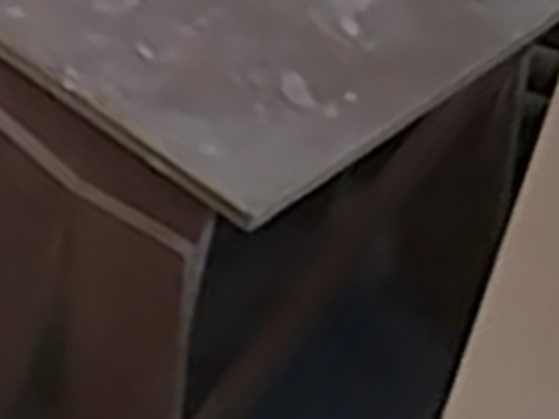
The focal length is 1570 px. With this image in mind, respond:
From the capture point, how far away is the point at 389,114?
4.768 feet

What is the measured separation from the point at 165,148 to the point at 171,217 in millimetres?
79

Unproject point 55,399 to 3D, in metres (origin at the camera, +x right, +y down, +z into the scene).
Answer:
(-0.241, 0.206, 1.691)

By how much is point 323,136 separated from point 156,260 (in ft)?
0.636

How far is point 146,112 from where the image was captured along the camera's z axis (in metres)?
1.391

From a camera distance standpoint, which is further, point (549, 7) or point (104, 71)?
point (549, 7)

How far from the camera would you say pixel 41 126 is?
1.486 metres

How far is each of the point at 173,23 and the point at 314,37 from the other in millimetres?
142

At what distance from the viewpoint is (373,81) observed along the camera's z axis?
1.488 meters

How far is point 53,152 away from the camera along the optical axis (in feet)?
4.922

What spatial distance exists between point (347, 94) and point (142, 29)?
207mm

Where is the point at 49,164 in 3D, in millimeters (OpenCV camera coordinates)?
(-223, -43, 1516)

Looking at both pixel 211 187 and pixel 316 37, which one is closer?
pixel 211 187

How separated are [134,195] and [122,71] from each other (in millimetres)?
115

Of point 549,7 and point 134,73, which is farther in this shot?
point 549,7

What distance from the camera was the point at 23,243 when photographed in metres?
1.615

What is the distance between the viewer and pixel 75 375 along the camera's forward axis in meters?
1.648

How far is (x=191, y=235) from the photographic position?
4.670 ft

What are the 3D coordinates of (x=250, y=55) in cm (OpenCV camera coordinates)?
(-2.8, -14.8, 151.2)

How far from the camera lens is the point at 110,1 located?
1532 millimetres

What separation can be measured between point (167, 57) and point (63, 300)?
28.8 centimetres
